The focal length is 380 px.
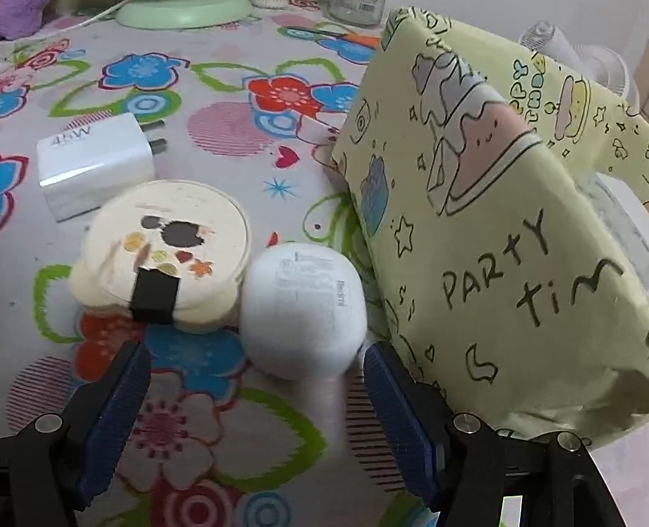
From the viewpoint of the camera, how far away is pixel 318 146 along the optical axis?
22.2 centimetres

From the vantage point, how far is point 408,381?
9.3cm

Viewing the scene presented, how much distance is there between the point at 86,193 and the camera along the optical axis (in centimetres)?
14.8

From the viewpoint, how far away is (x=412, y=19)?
112mm

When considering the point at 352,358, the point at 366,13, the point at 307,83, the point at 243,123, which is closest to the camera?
the point at 352,358

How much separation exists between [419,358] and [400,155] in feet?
0.222

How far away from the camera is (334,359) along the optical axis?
0.123 metres

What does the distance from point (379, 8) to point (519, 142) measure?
0.453m

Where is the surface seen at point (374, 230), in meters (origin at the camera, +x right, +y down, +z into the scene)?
(0.020, -0.013, 0.148)

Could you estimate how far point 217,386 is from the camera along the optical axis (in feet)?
0.403

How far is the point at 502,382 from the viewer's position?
0.256 feet

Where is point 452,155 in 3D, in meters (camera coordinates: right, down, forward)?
(0.036, -0.029, 0.097)

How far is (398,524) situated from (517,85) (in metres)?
0.192

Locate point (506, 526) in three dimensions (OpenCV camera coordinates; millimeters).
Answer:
(76, 100, 108)

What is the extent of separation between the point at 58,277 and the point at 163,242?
0.164ft

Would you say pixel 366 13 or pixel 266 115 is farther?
pixel 366 13

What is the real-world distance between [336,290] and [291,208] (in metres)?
0.065

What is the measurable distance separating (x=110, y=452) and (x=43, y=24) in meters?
0.548

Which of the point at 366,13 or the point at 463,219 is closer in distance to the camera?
the point at 463,219

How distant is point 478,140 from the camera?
85mm

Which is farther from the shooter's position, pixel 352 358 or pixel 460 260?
pixel 352 358

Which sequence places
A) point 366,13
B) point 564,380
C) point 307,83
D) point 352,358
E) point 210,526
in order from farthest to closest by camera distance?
point 366,13
point 307,83
point 352,358
point 210,526
point 564,380

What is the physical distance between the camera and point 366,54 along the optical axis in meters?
0.352
